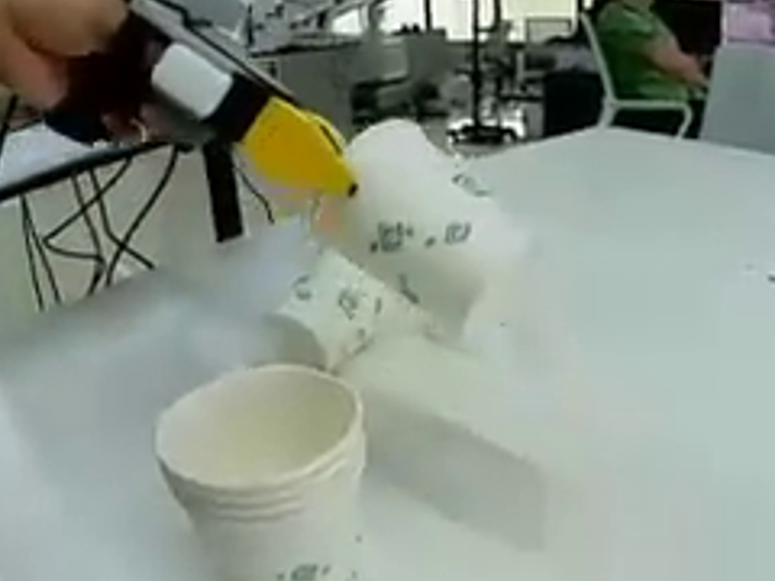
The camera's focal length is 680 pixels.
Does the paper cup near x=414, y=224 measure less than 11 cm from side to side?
Yes.
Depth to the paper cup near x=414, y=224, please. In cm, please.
26.7 cm.
